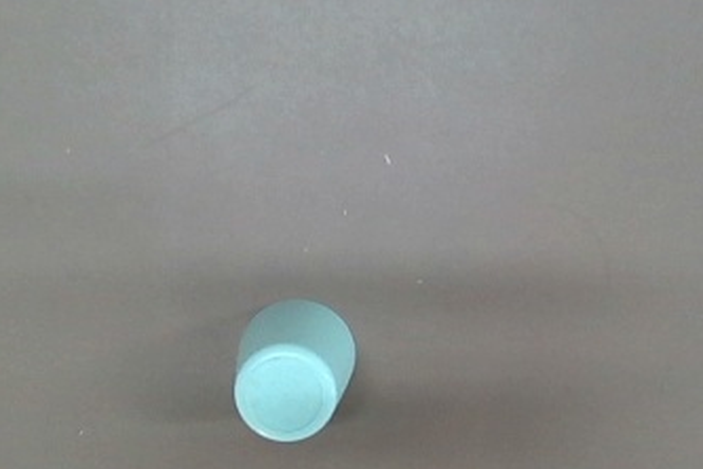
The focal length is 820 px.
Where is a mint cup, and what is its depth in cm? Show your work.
Position in the image: (296, 349)
Endpoints: (237, 363), (348, 378)
Span in pixels = √((348 - 237)² + (378 - 363)²) = 112 px
Physical span ≈ 6.5 cm
Distance from the camera = focal length · physical span / span in pixels = 820 · 6.5 / 112 = 47.6 cm
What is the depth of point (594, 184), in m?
0.512
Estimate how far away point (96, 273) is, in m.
0.519
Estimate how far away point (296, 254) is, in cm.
51.9
